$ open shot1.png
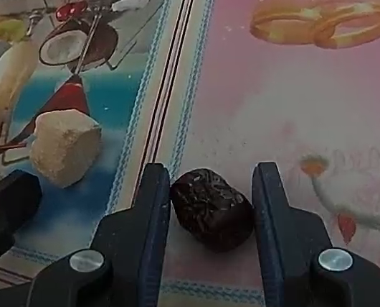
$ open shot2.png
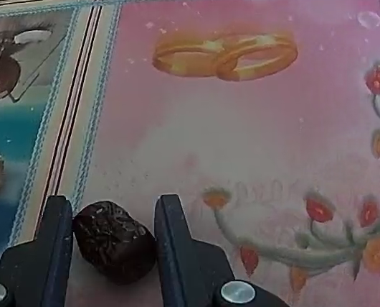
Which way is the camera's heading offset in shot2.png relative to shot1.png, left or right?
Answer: Right.
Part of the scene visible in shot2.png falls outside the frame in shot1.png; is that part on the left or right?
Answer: Right.
